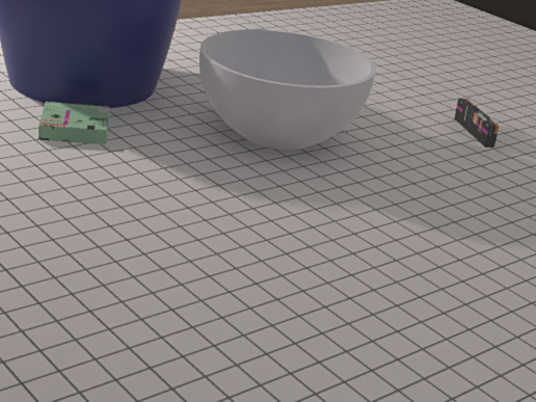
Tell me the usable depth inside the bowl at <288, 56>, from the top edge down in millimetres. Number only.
84
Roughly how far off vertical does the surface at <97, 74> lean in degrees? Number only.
12
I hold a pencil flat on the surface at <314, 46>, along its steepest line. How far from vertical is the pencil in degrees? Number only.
3
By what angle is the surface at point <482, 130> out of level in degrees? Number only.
89
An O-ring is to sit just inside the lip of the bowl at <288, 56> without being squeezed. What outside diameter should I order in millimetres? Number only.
167
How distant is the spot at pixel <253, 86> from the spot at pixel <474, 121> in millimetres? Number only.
296
